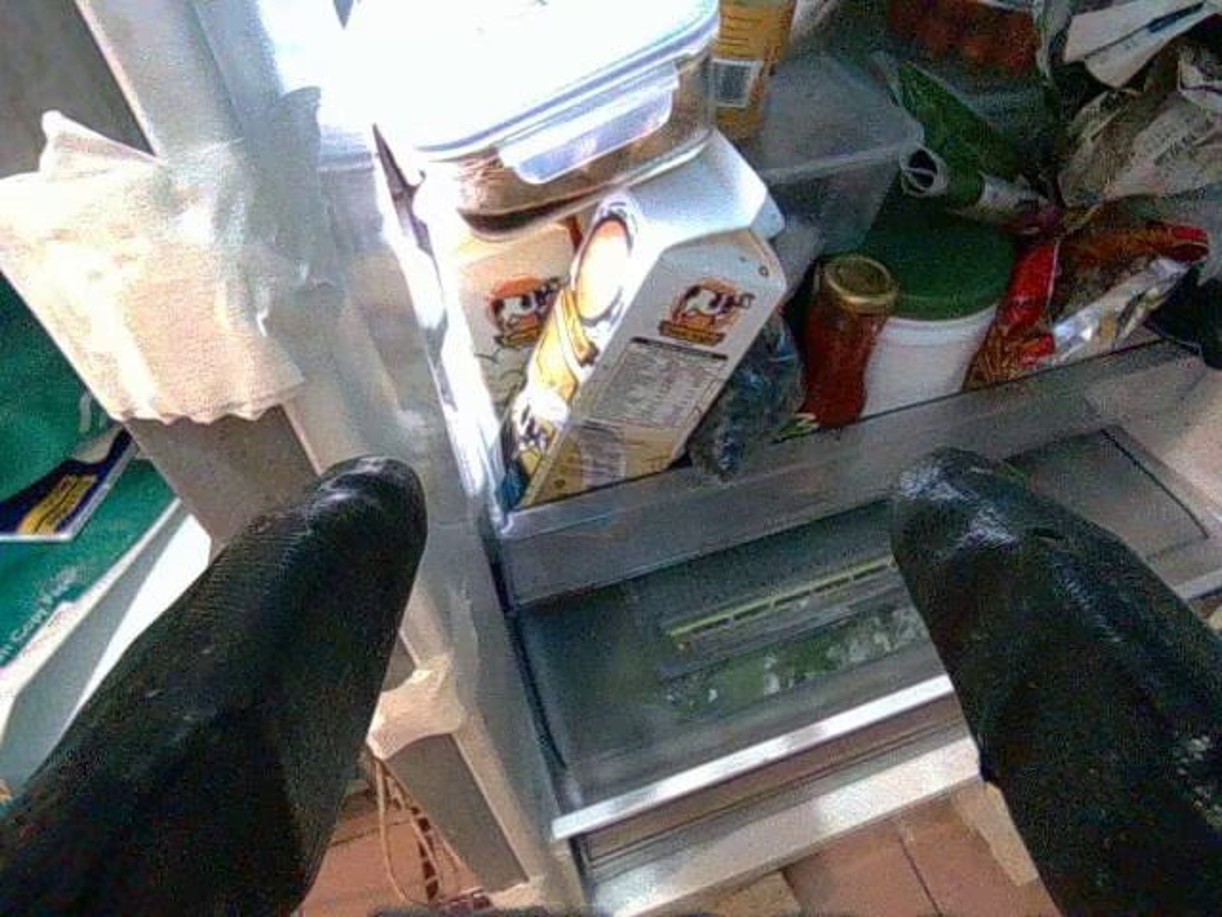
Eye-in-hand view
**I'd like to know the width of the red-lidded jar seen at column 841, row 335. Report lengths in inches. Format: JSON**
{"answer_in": 1.4}

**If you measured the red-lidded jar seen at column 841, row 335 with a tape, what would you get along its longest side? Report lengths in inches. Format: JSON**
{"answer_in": 3.8}

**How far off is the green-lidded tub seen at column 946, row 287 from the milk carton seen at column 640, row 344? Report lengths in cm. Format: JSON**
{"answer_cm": 18.0}

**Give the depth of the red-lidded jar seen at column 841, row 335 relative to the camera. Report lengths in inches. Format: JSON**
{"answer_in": 15.6}

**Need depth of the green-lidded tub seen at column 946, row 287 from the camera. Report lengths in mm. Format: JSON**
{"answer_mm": 407}

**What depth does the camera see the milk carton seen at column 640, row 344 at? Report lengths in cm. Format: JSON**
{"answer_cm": 34.0}

